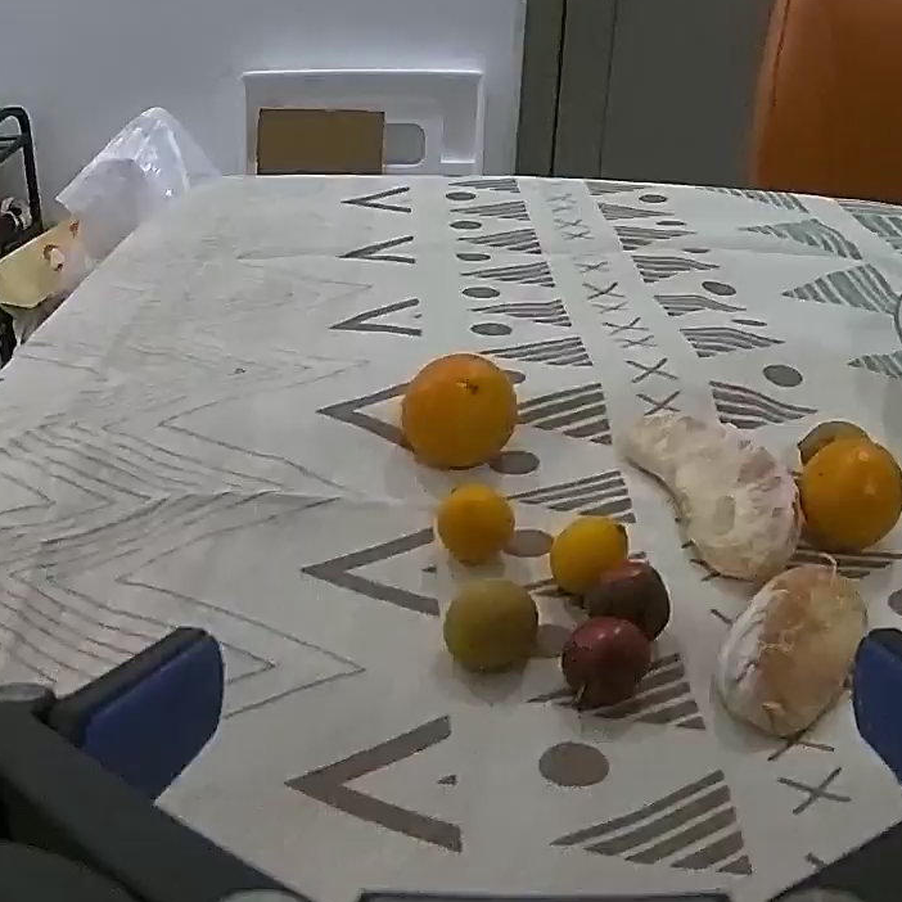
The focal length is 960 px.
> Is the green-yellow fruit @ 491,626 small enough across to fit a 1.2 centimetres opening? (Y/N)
N
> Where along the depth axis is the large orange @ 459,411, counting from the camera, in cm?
34.5 centimetres
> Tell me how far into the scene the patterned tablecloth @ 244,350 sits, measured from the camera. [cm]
42.3 centimetres
